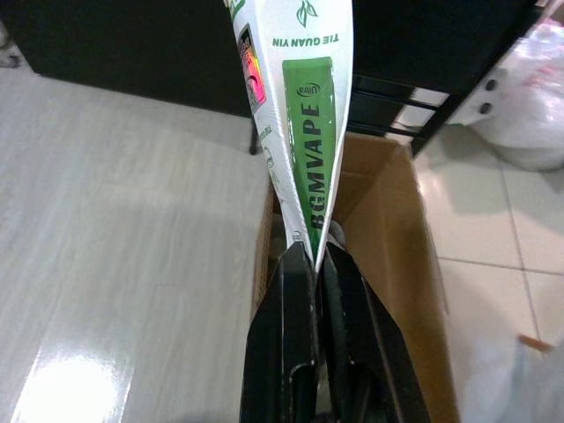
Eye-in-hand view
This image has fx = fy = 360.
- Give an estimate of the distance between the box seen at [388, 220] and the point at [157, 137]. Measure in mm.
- Roughly 642mm
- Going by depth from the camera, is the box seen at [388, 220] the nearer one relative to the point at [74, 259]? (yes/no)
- Yes
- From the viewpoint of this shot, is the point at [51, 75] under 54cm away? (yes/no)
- No
